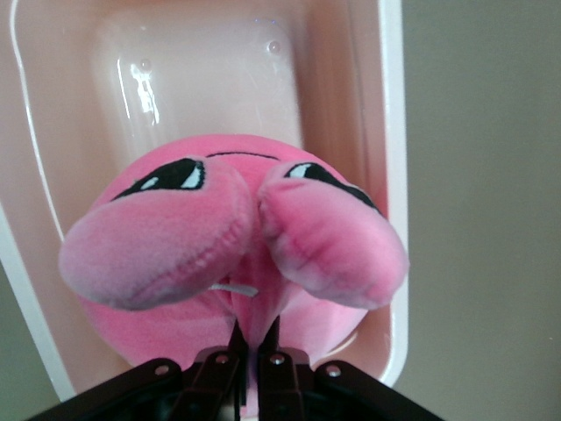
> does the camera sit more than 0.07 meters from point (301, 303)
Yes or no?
yes
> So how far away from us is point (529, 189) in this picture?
0.344 meters
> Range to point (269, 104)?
0.309 meters
